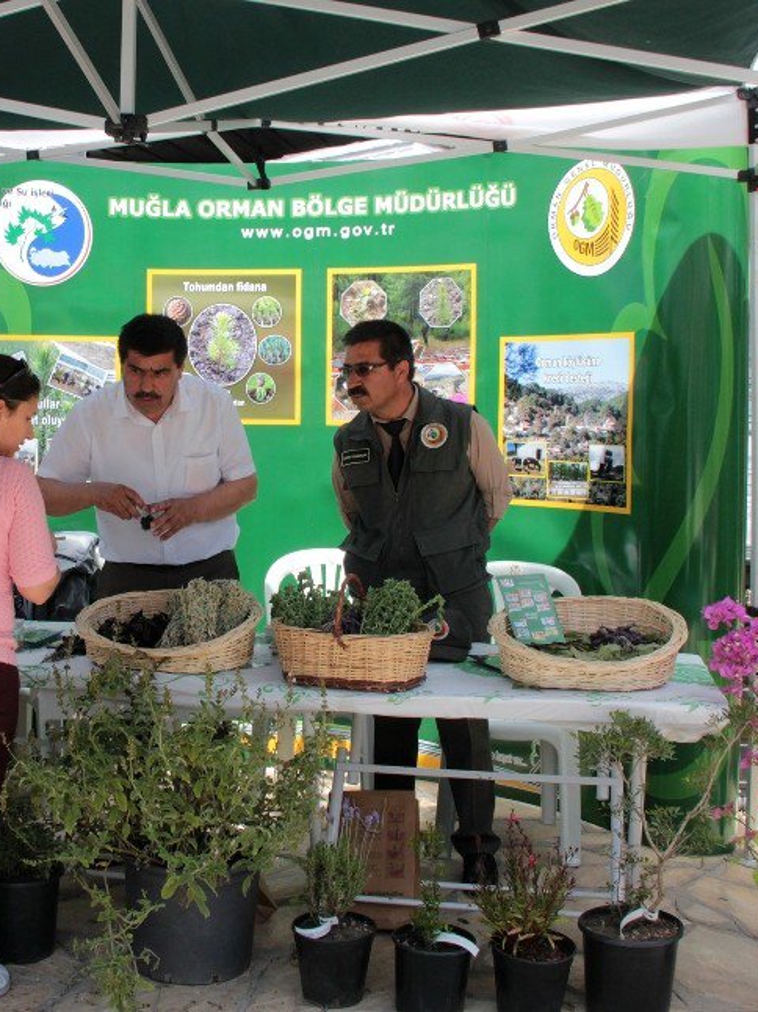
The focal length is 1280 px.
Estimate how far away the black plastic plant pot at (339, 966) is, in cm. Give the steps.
Edge pixels: (334, 916), (334, 1009)
Physical size ≈ 25.5 cm
Apparent size = 1009 − 916 = 93 px
Depth = focal length × physical size / apparent size = 1280 × 25.5 / 93 = 351.0 cm
